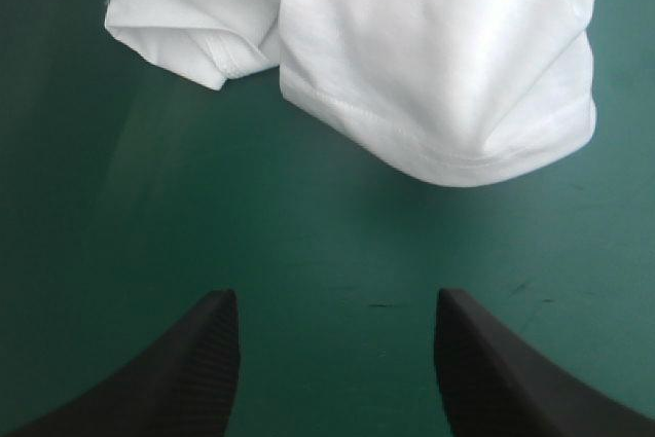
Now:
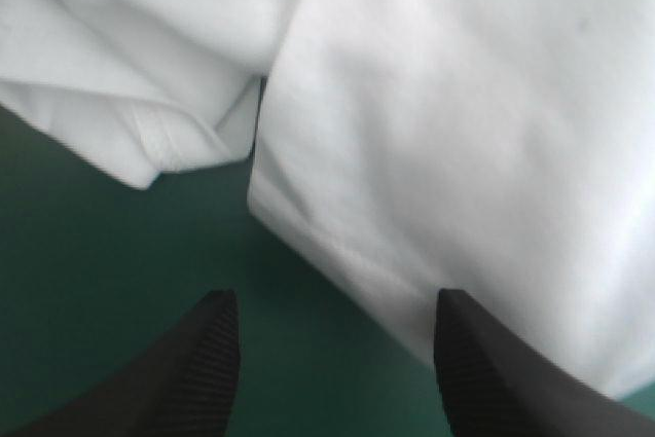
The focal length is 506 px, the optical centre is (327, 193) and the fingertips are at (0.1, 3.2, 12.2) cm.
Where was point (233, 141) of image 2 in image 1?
[271, 54]
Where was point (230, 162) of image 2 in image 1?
[270, 68]
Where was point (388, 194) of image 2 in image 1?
[358, 61]
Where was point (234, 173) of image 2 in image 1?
[269, 77]
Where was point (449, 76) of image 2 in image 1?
out of view
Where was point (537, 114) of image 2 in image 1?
out of view
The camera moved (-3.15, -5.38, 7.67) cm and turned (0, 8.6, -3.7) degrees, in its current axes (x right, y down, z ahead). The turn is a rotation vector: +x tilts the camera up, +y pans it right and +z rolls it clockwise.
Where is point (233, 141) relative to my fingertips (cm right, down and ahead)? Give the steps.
Same point in image 1: (271, 54)
Lens distortion: small
Corrected for the turn = (271, 54) rotated by (0, -8.6, 3.7) degrees = (202, 44)
Shift in y = 44 − 141 = -97 px
Pixels from centre = 44 − 193 = -149 px
Depth = (focal length × move down − pixels from centre × move ahead) / shift = (506 × (-5.38) − (-149) × 7.67) / (-97) = (-2722.28 − (-1142.83)) / (-97) = -1579.45 / (-97) = 16.3 cm
Right of the camera = (x − centre x) × depth / focal length = (233 − 327) × 16.3 / 506 = -3.0 cm
Down from the camera = (y − centre y) × depth / focal length = (141 − 193) × 16.3 / 506 = -1.7 cm
Offset = (right, down, depth) − fingertips = (-3.0, -1.7, 16.3) − (0.1, 3.2, 12.2) = (-3.1, -4.9, 4.1) cm
Between the fingers? no
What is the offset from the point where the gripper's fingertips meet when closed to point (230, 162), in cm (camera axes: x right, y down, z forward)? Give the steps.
Same point in image 1: (270, 68)
Lens distortion: small
Corrected for the turn = (270, 68) rotated by (0, -8.6, 3.7) degrees = (200, 59)
Shift in y = 59 − 162 = -103 px
Pixels from centre = 59 − 193 = -134 px
Depth = (focal length × move down − pixels from centre × move ahead) / shift = (506 × (-5.38) − (-134) × 7.67) / (-103) = (-2722.28 − (-1027.78)) / (-103) = -1694.5 / (-103) = 16.5 cm
Right of the camera = (x − centre x) × depth / focal length = (230 − 327) × 16.5 / 506 = -3.2 cm
Down from the camera = (y − centre y) × depth / focal length = (162 − 193) × 16.5 / 506 = -1.0 cm
Offset = (right, down, depth) − fingertips = (-3.2, -1.0, 16.5) − (0.1, 3.2, 12.2) = (-3.3, -4.2, 4.3) cm
Between the fingers? no
